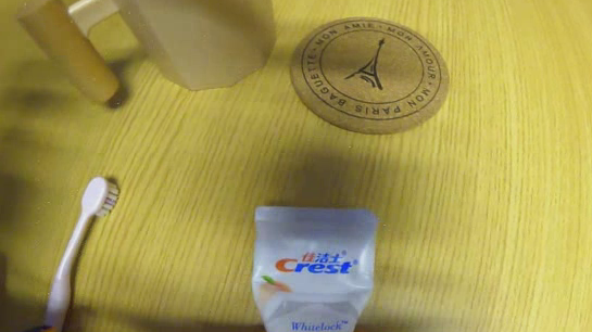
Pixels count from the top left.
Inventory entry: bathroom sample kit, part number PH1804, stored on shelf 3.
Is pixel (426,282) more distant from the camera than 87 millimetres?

Yes

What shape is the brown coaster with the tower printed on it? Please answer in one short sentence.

The coaster is round.

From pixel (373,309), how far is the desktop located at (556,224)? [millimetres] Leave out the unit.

117

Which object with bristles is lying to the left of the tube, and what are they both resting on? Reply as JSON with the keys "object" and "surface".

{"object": "toothbrush", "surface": "wooden table"}

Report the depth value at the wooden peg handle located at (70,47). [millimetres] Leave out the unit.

135

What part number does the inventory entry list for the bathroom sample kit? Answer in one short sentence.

The part number listed is PH1804.

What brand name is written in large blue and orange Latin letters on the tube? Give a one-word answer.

Crest

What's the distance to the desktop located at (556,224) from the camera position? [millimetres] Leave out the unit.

152

